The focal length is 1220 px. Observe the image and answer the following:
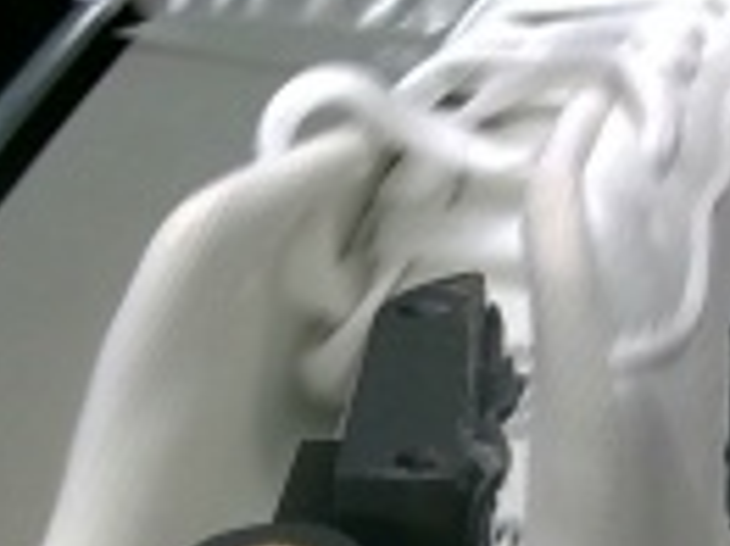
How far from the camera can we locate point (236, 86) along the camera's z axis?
0.351m

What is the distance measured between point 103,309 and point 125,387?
168 millimetres

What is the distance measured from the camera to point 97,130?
36.1cm

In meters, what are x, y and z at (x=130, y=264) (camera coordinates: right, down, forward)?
(-0.058, -0.002, 0.318)

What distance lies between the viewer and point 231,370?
6.13 inches

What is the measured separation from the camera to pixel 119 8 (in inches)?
15.85

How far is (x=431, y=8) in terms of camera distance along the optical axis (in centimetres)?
33.4

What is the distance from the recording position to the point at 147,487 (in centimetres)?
15.1

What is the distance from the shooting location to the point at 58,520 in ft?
0.488

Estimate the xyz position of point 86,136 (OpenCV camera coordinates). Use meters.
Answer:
(-0.079, -0.039, 0.362)

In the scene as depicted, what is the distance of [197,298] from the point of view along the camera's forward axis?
0.149m

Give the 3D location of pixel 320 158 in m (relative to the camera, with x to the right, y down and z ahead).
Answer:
(-0.005, -0.014, 0.155)

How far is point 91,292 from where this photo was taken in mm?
317
